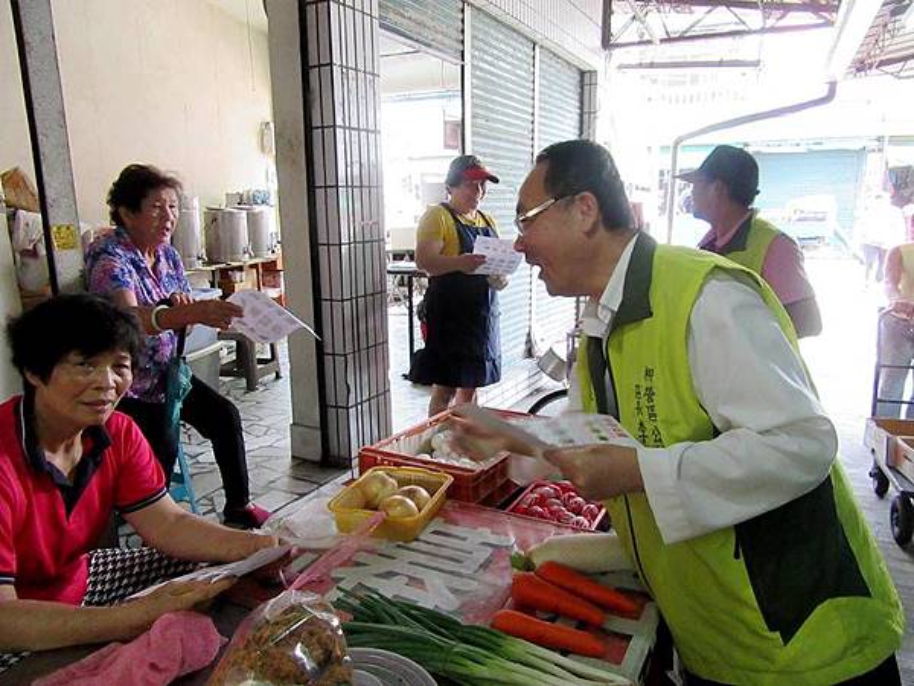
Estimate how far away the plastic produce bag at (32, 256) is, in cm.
237.1
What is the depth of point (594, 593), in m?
1.300
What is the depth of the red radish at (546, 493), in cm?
204.3
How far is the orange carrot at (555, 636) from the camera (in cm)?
118.7
